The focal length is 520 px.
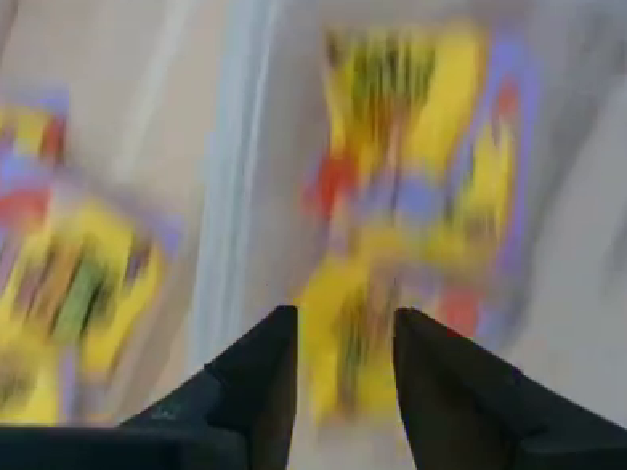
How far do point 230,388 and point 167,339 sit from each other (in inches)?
6.58

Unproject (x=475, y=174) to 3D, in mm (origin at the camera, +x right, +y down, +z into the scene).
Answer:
(65, -24, 212)

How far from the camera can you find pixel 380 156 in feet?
0.699

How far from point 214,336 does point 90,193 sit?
0.273 ft

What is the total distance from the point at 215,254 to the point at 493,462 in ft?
0.579

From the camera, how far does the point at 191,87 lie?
8.79 inches

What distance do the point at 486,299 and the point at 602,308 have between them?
4.5 cm

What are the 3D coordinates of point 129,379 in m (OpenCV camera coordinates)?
(-0.083, 0.065, 0.228)

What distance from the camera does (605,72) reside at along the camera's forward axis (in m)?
0.208

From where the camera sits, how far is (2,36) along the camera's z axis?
230 millimetres

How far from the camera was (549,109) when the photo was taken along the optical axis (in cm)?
21.0

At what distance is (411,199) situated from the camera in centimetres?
21.3

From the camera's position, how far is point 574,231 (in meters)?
0.211

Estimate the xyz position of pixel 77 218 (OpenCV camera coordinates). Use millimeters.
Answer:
(-103, -7, 223)

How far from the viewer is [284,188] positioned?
0.221 m

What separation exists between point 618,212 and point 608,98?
0.045 meters

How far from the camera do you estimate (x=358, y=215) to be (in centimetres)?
21.5

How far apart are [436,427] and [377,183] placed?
0.465 feet
